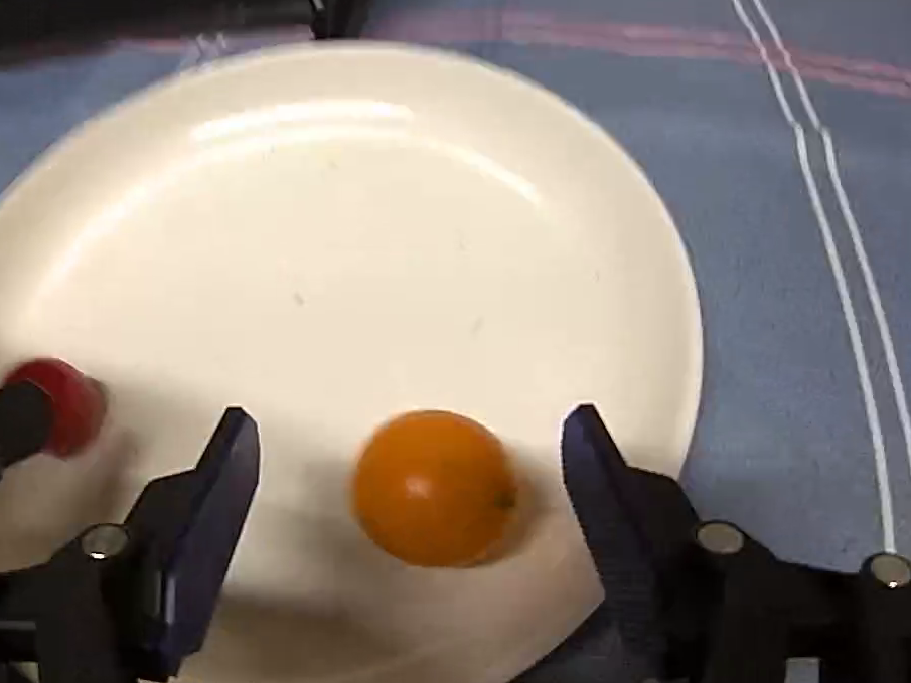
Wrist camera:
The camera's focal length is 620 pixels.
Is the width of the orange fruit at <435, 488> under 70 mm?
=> Yep.
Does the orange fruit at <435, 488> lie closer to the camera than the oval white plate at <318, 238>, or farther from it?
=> closer
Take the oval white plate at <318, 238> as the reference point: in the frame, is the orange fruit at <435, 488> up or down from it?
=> down
